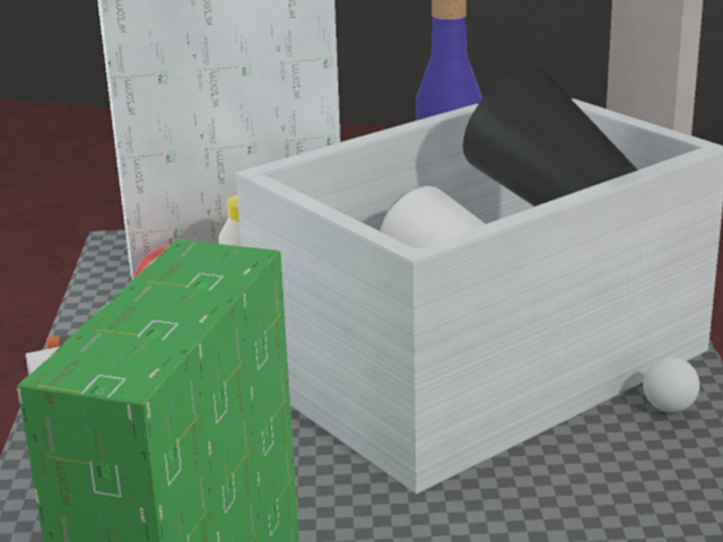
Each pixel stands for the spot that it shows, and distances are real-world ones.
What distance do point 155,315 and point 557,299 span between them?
1.143 ft

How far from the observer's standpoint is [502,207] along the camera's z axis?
108.2cm

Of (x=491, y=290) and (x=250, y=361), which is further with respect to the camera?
(x=491, y=290)

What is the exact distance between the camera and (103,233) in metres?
1.252

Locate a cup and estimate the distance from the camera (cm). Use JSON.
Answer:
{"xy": [539, 140], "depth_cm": 90.1}

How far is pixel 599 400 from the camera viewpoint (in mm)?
938

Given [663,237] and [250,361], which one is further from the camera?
[663,237]

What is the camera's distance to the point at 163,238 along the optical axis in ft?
3.676

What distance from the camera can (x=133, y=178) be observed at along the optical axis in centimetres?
109.2

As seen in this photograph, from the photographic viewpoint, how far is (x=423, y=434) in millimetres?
829

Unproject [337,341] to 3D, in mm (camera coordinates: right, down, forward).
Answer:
(-17, 48, 871)

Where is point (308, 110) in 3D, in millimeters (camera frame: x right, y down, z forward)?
(-45, -139, 1102)

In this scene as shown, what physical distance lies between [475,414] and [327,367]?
0.111 m

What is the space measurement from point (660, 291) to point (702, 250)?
0.050 m

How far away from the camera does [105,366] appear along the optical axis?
0.566 meters

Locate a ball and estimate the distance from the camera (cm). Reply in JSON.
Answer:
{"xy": [671, 384], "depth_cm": 90.3}

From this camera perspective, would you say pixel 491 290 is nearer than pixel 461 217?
Yes

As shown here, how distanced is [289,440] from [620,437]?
28.7 centimetres

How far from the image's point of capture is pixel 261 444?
677mm
